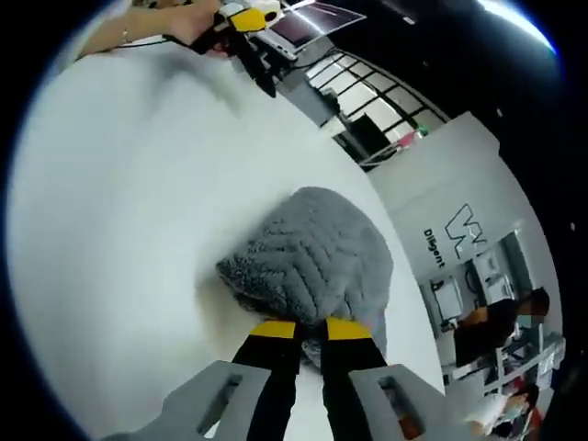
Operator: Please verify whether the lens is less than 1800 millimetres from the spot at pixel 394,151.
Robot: no
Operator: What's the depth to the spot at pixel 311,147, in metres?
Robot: roughly 0.476 metres
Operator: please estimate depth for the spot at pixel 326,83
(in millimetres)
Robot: roughly 4571 millimetres
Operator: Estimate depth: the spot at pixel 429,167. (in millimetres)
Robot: roughly 2127 millimetres
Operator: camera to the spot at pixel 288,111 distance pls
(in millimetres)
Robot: roughly 511 millimetres
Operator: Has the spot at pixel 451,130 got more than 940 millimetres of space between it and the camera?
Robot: yes
